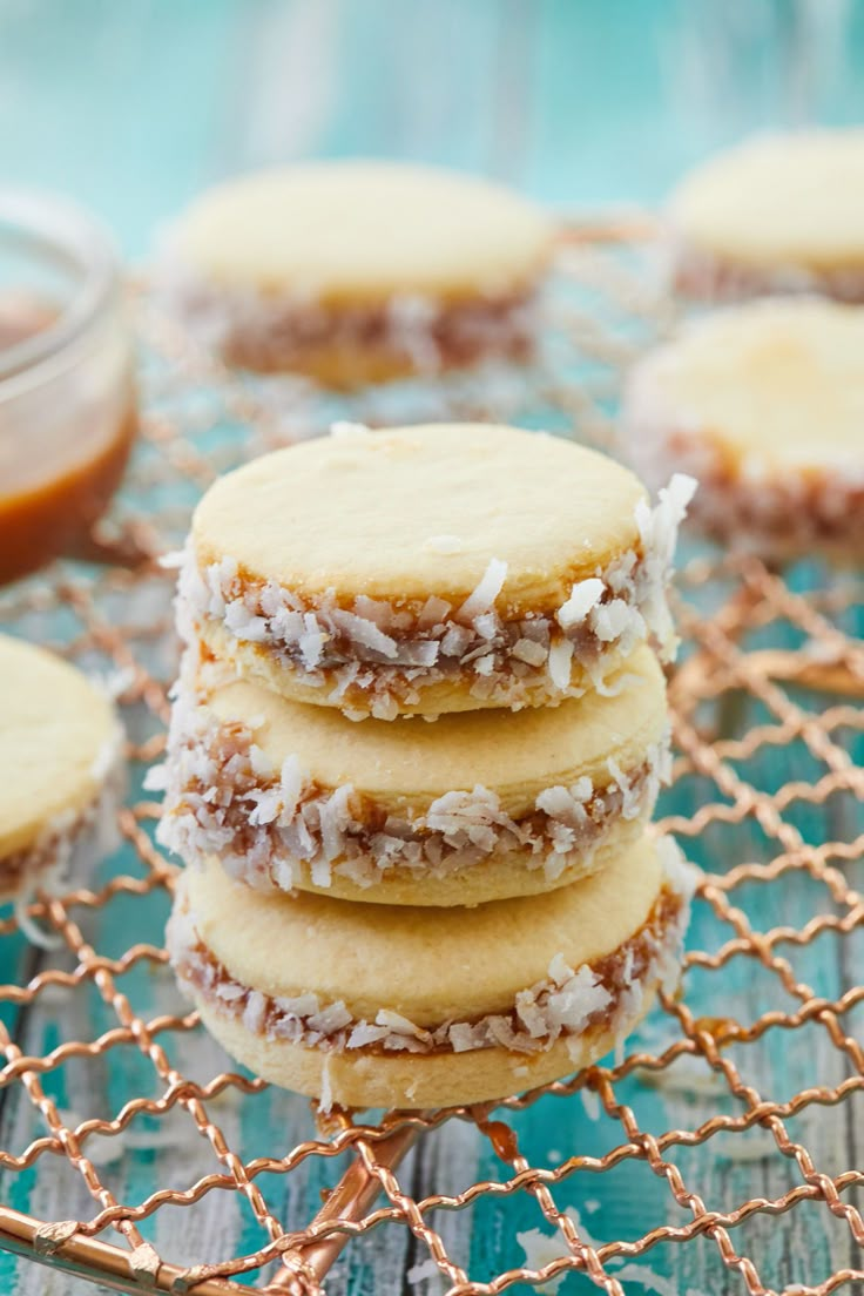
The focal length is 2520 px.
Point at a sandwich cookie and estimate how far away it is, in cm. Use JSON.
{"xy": [427, 983], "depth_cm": 28.5}
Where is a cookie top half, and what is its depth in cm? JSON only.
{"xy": [420, 942], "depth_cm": 28.8}
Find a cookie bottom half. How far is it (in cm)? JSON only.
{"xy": [405, 1071], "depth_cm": 28.8}
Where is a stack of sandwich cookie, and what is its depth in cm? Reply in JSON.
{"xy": [411, 798], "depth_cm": 27.6}
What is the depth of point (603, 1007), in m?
0.29
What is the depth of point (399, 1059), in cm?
28.8
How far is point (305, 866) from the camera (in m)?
0.28
